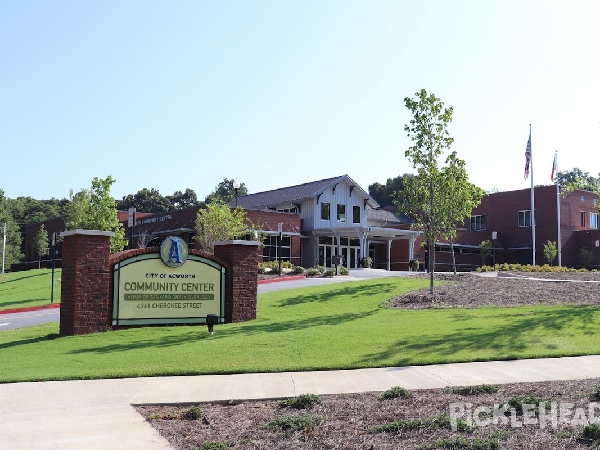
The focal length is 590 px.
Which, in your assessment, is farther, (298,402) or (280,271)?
(280,271)

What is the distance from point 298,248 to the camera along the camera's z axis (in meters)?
44.3

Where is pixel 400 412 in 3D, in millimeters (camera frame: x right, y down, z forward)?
(1079, 2010, 6341)

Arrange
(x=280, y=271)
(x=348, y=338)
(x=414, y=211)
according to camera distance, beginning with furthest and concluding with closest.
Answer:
1. (x=280, y=271)
2. (x=414, y=211)
3. (x=348, y=338)

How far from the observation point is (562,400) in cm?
665

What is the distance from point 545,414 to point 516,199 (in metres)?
53.6

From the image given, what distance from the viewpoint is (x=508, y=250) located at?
185 ft

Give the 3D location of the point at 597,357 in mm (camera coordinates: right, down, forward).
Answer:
(5124, 2281, 10114)

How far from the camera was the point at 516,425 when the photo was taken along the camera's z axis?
570cm

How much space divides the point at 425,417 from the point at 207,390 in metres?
3.10

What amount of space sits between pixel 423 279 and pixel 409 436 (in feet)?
60.0

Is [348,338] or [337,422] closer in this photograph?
[337,422]

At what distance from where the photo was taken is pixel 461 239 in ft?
173

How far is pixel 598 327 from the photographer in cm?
1296

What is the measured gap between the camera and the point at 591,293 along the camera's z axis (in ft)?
63.2

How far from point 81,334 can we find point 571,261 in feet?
164

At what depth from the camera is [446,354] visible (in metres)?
10.2

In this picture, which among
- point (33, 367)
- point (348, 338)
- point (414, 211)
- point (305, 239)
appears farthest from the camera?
point (305, 239)

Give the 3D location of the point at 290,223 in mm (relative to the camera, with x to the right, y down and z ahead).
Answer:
(-702, -102, 43995)

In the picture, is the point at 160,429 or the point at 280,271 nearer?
the point at 160,429

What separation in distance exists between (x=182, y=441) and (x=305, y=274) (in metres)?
29.0

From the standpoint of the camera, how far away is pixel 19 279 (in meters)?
40.7

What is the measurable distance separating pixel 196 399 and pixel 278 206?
1616 inches
